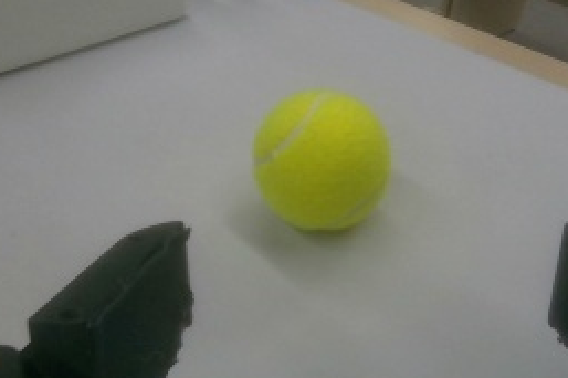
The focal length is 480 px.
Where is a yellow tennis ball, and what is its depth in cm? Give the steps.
Location: (321, 158)
Endpoints: (321, 89), (321, 231)
Span in pixels = 231 − 89 = 142 px
True span ≈ 6.4 cm
Depth = focal length × true span / span in pixels = 480 × 6.4 / 142 = 21.6 cm
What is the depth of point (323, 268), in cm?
23.1
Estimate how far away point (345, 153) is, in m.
0.205
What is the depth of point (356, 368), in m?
0.195
